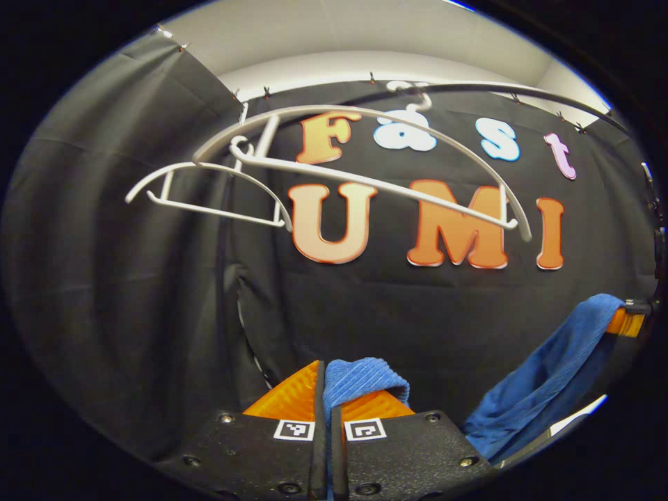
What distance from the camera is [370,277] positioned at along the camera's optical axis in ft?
2.458

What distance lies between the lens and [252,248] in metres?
0.886

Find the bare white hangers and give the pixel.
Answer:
(331, 167)

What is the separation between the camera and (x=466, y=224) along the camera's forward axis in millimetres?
654

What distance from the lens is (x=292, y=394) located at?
91 millimetres

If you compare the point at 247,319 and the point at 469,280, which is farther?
the point at 247,319

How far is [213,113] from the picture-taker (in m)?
0.651

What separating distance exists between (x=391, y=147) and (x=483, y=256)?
0.539 m

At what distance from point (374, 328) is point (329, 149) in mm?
765

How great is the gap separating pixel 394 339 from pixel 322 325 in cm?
27.6

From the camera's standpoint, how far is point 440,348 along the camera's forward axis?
66.8 cm

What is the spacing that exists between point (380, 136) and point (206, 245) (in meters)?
0.786

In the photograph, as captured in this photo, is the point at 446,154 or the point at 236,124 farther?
the point at 236,124

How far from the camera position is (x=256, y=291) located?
894 mm

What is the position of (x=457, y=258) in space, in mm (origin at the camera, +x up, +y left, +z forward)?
(-29, -413, 662)

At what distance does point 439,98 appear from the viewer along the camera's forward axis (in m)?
0.661

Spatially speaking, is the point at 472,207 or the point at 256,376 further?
the point at 256,376

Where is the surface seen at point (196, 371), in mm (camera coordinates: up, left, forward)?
(-485, 486, 565)

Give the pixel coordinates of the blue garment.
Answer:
(540,379)
